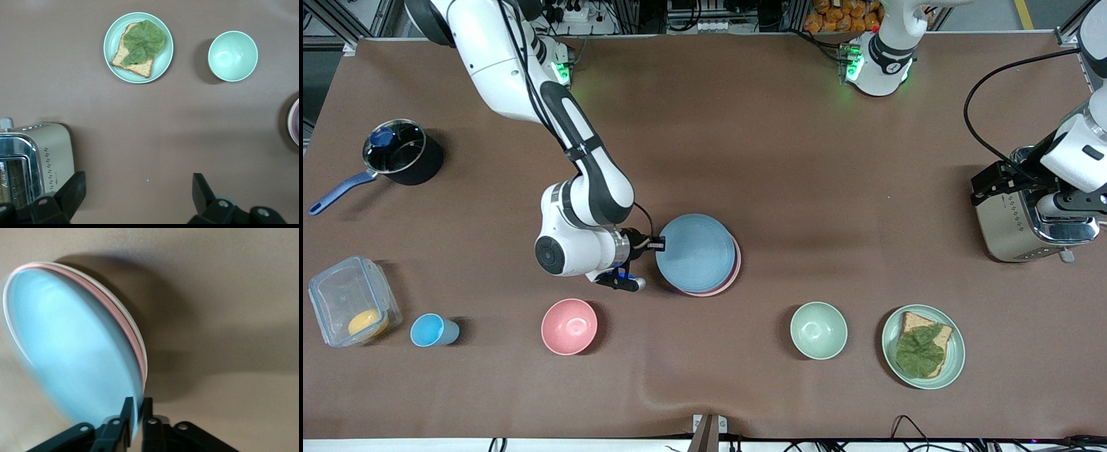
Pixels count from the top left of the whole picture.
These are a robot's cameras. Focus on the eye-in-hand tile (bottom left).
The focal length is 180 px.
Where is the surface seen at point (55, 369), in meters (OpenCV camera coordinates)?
(-0.110, 0.033, 0.209)

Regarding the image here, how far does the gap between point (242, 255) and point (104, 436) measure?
0.510ft

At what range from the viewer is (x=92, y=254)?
0.178 meters

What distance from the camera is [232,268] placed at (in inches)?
5.60

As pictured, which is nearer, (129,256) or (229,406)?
(129,256)

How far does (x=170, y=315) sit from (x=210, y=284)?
47 millimetres

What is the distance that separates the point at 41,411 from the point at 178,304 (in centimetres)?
40.7

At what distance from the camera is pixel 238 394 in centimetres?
20.2

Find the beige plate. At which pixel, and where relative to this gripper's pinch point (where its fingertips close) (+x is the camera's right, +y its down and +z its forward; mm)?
(138, 337), offset (1, -62, -13)

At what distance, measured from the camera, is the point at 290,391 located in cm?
17.7

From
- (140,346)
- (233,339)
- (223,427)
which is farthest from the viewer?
(223,427)

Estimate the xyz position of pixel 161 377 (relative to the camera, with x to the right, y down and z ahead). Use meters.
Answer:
(0.014, 0.047, 0.230)

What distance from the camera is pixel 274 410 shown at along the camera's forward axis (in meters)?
0.195

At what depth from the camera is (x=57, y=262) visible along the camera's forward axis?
0.640 ft

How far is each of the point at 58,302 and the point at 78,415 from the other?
14.3cm

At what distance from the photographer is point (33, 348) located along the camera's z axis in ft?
0.662

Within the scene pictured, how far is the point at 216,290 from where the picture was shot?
0.509 feet

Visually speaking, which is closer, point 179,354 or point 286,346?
point 286,346
